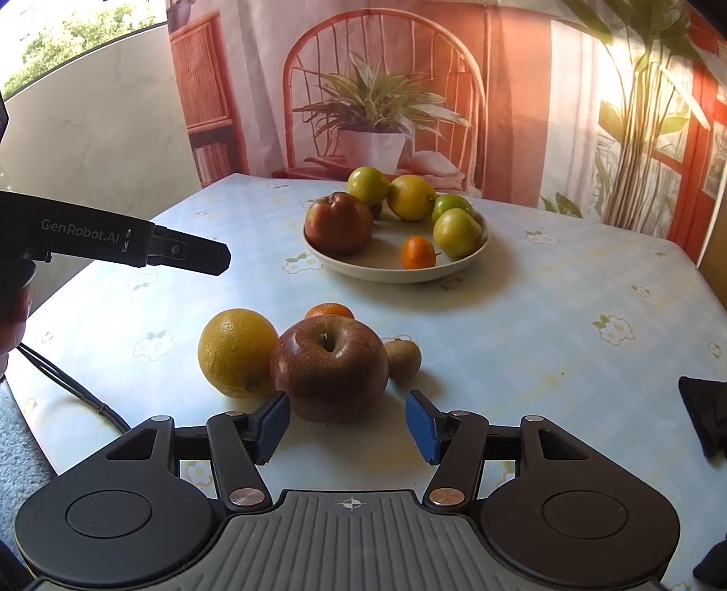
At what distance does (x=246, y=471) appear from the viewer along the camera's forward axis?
67 mm

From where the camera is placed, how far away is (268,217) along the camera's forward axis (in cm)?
45.1

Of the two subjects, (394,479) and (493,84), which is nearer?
(394,479)

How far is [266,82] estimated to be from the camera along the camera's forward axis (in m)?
0.576

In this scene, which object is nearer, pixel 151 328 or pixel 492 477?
pixel 492 477

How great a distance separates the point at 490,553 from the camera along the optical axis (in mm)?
41

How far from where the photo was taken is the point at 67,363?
0.852 feet

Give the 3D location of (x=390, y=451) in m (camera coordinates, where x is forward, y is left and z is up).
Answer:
(0.184, -0.024, -0.078)

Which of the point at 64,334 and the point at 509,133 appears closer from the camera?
the point at 64,334

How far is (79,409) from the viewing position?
0.217 metres

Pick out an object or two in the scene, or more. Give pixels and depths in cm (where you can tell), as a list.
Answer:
- kiwi [401, 357]: 20.8 cm
- lemon [411, 197]: 35.6 cm
- black cable [67, 386]
- mandarin [329, 312]
- cream plate [459, 265]: 27.9 cm
- red apple [338, 222]: 31.0 cm

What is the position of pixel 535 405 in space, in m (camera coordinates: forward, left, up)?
(0.193, -0.123, -0.058)

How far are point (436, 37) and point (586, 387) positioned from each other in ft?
1.799

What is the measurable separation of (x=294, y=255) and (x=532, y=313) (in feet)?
0.807

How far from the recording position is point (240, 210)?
0.484 meters

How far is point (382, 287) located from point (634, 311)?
10.05 inches

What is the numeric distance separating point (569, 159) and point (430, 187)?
0.328 m

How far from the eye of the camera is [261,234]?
40.8 centimetres
